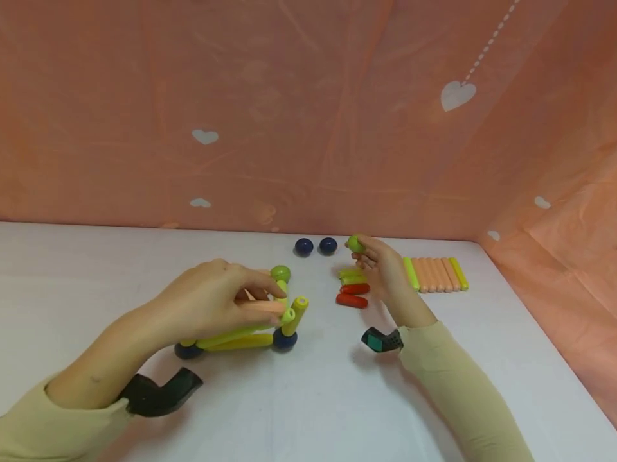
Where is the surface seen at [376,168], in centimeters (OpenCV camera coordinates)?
(11.2, -11.6, 49.2)

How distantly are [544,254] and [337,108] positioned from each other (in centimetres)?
51.1

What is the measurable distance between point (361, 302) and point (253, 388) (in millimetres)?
212

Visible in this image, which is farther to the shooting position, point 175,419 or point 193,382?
point 175,419

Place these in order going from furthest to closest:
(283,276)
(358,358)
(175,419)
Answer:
1. (283,276)
2. (358,358)
3. (175,419)

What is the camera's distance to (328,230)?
62.3 cm

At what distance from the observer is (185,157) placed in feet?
1.466

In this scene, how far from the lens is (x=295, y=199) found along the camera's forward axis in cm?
53.3

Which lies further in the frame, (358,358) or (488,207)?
(488,207)

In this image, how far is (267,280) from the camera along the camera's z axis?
1.008ft

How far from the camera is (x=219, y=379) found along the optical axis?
0.395m

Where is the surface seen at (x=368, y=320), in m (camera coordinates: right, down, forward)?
(0.098, 0.165, 0.495)

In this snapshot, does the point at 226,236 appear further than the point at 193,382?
Yes

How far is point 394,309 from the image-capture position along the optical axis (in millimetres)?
415

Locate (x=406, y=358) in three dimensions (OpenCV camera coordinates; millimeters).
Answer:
(123, 180, 374)

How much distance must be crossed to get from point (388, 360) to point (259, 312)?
248 millimetres

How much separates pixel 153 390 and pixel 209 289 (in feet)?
0.344

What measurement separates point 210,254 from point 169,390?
0.291 metres

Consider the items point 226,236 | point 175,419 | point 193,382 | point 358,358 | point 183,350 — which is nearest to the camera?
point 193,382

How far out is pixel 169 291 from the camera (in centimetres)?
26.4

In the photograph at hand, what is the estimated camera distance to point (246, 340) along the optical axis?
0.402 metres

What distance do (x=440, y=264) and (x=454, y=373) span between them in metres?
0.292

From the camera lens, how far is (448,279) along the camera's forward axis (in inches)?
22.30
